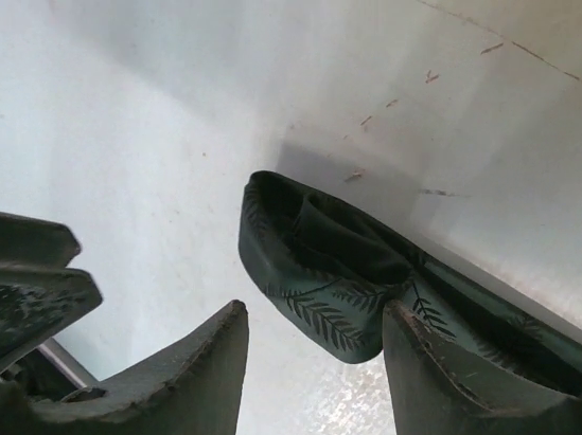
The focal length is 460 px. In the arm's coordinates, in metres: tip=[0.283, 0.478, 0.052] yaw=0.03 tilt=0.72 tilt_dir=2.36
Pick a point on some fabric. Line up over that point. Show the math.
Fabric: pixel (332, 265)
Going straight down, the gripper lands at: (317, 305)
Error right in the picture ≈ 0.000 m
Error up in the picture ≈ 0.010 m
Picture right, in the arm's axes = (cos(yaw), sin(yaw)) = (cos(0.03), sin(0.03)) = (1.000, 0.030)
Picture up, in the arm's axes = (-sin(yaw), cos(yaw)) = (-0.030, 1.000)
Move = error right * picture right + error up * picture up = 0.000 * (1.000, 0.030) + 0.010 * (-0.030, 1.000) = (0.000, 0.010) m
Target = tip + move = (0.283, 0.478) + (0.000, 0.010) = (0.283, 0.488) m
Distance to move = sqrt(0.000^2 + 0.010^2) = 0.010 m
Already lined up (within 0.02 m)? 0.010 < 0.02, so yes
